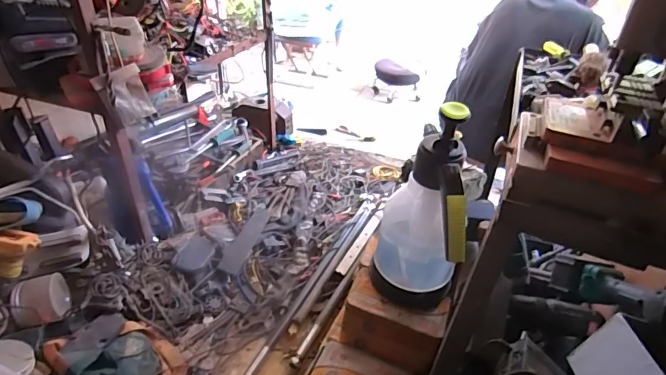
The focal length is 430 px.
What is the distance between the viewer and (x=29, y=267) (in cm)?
78.7

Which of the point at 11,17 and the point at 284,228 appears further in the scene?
the point at 284,228

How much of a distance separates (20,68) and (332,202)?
0.76 m

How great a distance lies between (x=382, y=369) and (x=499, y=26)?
121.2 cm

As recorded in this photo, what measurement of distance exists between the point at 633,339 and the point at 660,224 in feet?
0.73

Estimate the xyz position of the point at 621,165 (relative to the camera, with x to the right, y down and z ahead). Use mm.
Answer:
(276, -21, 415)

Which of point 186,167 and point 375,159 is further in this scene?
point 375,159

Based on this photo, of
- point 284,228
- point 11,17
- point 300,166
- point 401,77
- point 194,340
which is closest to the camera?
point 11,17

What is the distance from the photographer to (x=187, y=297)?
2.976 feet

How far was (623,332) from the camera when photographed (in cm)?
55.9

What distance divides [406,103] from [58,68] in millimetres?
2018

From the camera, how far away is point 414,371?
72.7 centimetres

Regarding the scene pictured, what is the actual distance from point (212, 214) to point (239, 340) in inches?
14.33

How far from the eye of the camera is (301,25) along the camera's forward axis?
248.9 centimetres

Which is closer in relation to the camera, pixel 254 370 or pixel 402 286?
pixel 402 286

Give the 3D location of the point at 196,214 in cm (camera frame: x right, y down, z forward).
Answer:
(-34.8, 7.0, 110.4)

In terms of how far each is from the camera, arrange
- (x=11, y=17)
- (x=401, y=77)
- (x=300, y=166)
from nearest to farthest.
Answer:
(x=11, y=17) → (x=300, y=166) → (x=401, y=77)

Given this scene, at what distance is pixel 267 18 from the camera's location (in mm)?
1180

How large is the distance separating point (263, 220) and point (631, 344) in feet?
2.68

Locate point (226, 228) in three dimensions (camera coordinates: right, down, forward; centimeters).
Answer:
(-27.1, 10.5, 109.6)

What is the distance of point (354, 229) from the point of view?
44.27 inches

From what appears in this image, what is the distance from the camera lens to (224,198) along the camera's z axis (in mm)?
1165

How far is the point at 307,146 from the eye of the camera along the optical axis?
58.95 inches
